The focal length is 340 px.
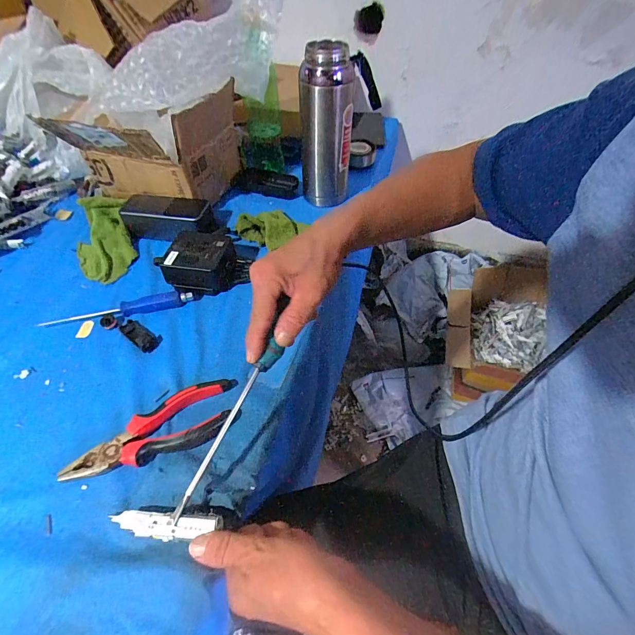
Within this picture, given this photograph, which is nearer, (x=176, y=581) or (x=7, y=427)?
(x=176, y=581)

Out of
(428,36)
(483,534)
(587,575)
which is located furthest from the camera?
(428,36)

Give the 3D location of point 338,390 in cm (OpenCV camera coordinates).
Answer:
(6.5, 22.2, 104.5)

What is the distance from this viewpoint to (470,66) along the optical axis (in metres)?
0.718

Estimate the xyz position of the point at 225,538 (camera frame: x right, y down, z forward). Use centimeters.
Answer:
(-7.1, 17.0, 26.5)

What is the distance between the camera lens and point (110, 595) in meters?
0.267

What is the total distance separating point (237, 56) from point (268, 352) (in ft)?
1.427

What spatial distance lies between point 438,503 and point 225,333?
0.326 metres

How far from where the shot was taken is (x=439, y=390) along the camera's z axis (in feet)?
3.369

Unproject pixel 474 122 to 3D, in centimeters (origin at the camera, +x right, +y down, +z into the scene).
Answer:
(35.4, -44.0, 77.6)

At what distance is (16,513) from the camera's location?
0.309 meters

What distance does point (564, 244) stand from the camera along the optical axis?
0.914ft

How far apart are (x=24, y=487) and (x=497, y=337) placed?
1019 mm

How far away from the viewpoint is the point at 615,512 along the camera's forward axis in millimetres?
236

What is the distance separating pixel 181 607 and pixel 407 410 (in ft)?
2.682

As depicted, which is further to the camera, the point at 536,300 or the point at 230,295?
the point at 536,300

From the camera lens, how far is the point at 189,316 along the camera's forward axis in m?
0.443

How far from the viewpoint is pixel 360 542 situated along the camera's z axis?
0.400m

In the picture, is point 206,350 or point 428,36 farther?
point 428,36

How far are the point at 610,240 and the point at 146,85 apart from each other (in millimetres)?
569

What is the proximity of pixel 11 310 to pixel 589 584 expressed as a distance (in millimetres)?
678

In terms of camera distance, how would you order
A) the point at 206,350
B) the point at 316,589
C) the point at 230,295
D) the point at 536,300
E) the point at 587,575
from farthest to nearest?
the point at 536,300 > the point at 230,295 > the point at 206,350 > the point at 587,575 > the point at 316,589

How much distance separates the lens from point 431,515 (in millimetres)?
403
